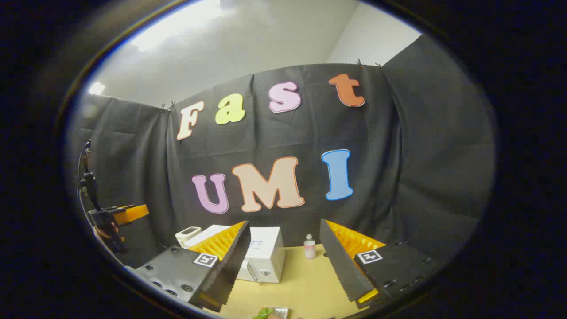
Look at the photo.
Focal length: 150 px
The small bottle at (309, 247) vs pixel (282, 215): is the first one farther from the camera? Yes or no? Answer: No.
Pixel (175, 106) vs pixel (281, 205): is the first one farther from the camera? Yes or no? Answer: Yes.
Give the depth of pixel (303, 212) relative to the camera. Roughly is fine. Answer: 76 centimetres.
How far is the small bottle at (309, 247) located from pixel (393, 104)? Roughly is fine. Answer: 108 centimetres.
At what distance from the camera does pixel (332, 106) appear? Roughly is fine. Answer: 72 centimetres.
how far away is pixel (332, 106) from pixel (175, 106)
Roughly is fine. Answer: 125 centimetres.
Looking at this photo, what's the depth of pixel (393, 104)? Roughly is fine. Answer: 63 centimetres.
